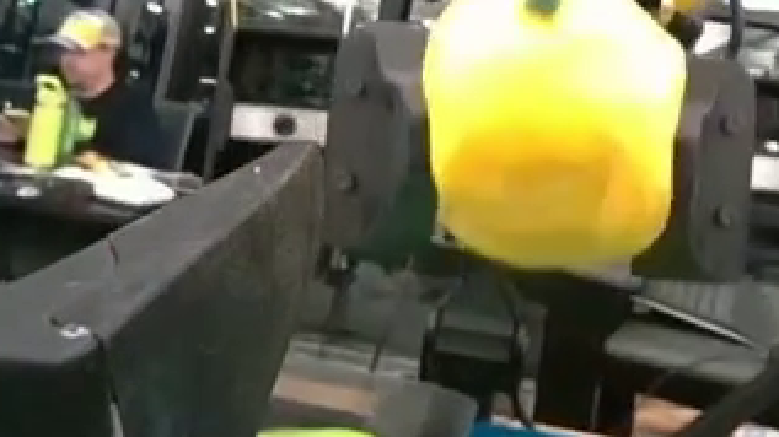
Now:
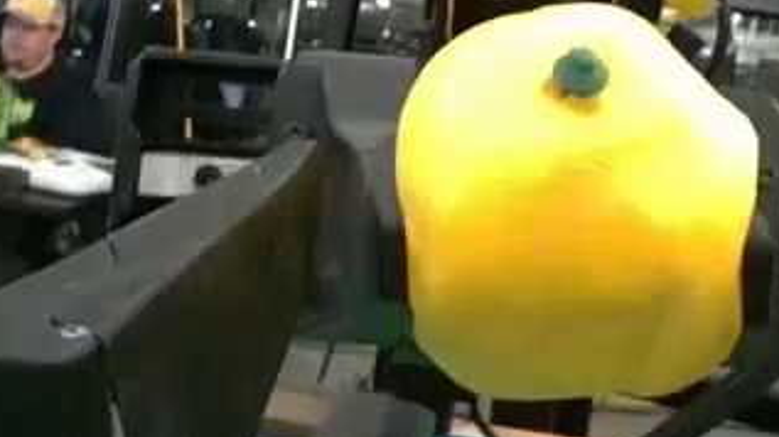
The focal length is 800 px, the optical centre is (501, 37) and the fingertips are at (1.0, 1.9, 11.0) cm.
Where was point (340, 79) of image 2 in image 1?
[388, 41]
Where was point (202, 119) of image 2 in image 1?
[289, 90]
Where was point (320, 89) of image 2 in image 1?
[373, 47]
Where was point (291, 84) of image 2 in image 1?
[350, 47]
